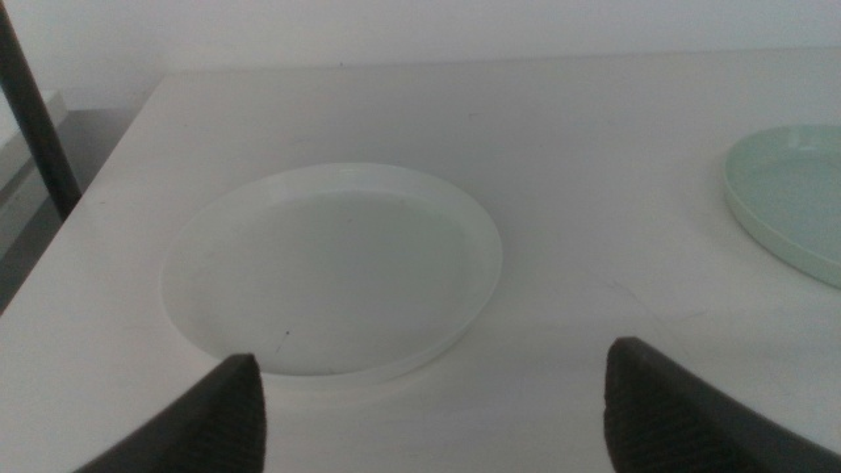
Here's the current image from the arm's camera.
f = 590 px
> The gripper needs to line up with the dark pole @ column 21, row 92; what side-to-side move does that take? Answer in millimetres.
left: 246
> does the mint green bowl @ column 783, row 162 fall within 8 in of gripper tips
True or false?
false
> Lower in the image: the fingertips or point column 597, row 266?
the fingertips
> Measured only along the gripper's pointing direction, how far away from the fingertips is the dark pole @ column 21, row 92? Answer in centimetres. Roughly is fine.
27
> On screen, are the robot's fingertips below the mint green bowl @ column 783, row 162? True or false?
true
